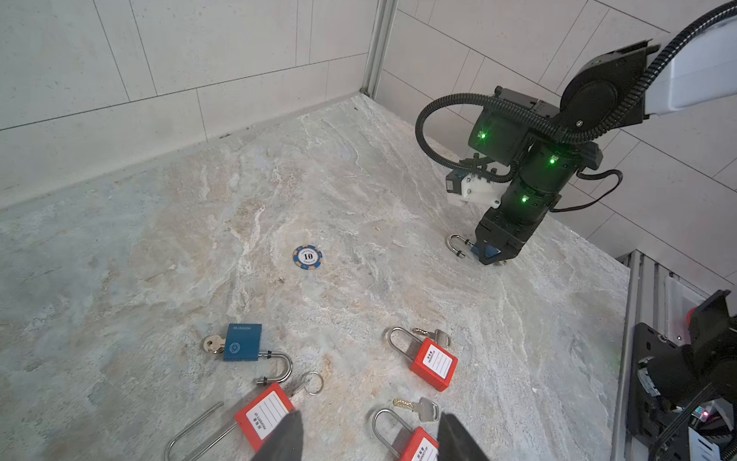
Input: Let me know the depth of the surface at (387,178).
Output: About 23.1 in.
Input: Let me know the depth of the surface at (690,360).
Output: About 14.1 in.
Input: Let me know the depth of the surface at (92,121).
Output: About 16.2 in.
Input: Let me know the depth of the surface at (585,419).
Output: About 14.0 in.
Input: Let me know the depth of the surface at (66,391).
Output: About 10.1 in.
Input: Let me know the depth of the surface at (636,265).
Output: About 23.4 in.
